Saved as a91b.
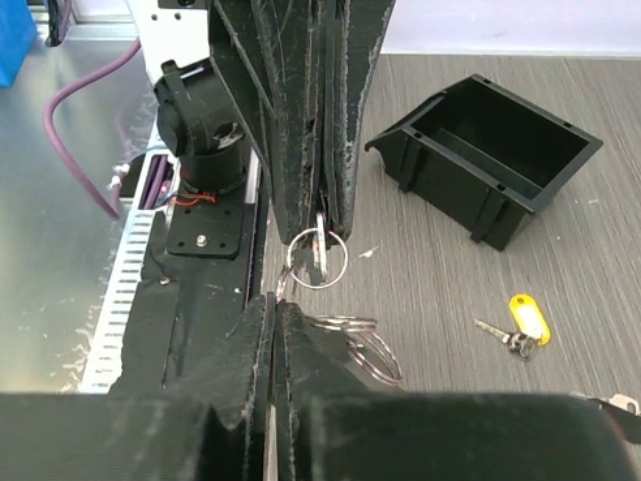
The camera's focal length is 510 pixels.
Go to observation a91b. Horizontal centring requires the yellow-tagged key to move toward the left.
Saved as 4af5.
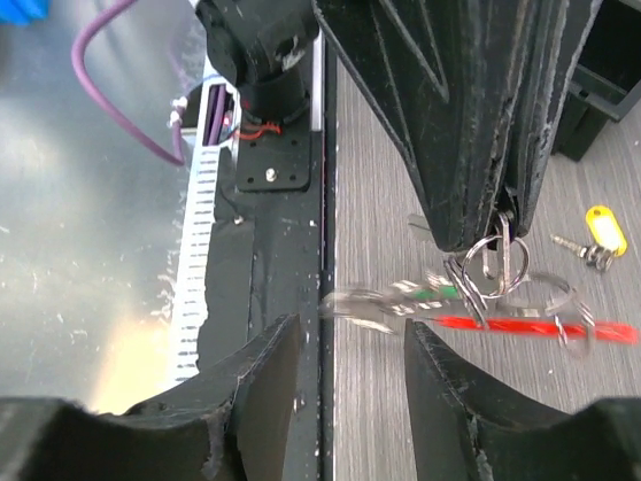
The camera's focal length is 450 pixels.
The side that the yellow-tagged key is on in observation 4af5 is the right.
